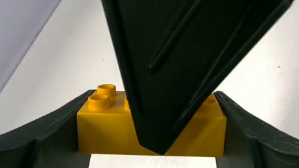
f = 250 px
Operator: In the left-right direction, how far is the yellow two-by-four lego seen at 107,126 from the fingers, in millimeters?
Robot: From here, 18 millimeters left.
